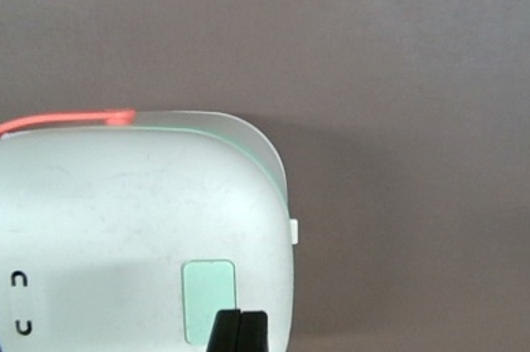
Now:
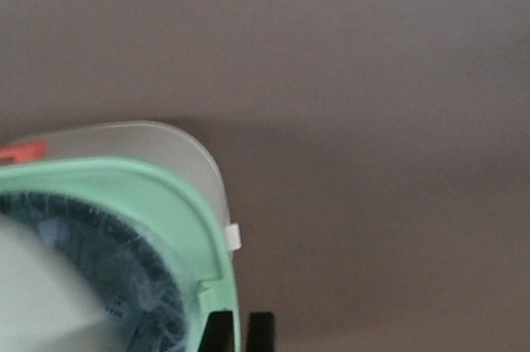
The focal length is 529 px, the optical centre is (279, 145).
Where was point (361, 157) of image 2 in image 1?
[423, 173]
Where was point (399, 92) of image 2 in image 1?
[469, 113]
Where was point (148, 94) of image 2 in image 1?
[225, 88]
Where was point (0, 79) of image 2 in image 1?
[93, 60]
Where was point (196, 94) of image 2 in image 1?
[270, 93]
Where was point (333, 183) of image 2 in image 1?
[393, 196]
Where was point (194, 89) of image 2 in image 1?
[269, 88]
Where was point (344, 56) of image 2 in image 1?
[418, 72]
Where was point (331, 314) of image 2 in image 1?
[375, 328]
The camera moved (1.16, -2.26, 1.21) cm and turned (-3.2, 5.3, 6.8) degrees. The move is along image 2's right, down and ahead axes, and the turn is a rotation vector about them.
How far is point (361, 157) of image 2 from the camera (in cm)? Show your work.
Match in image 1: (423, 173)
Lens distortion: small
With the camera's turn undone = (423, 173) rotated by (3.2, -5.3, -6.8) degrees = (372, 129)
Disparity in y = 129 - 157 = -28 px
Pixels from centre = 129 - 145 = -16 px
Depth = (focal length · move down - pixels from centre · move ahead) / disparity = (529 · (-2.26) - (-16) · 1.21) / (-28) = (-1195.54 - (-19.36)) / (-28) = -1176.18 / (-28) = 42.0 cm
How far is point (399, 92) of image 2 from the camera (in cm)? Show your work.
Match in image 1: (469, 113)
Lens distortion: small
With the camera's turn undone = (469, 113) rotated by (3.2, -5.3, -6.8) degrees = (410, 66)
Disparity in y = 66 - 92 = -26 px
Pixels from centre = 66 - 145 = -79 px
Depth = (focal length · move down - pixels from centre · move ahead) / disparity = (529 · (-2.26) - (-79) · 1.21) / (-26) = (-1195.54 - (-95.59)) / (-26) = -1099.95 / (-26) = 42.3 cm
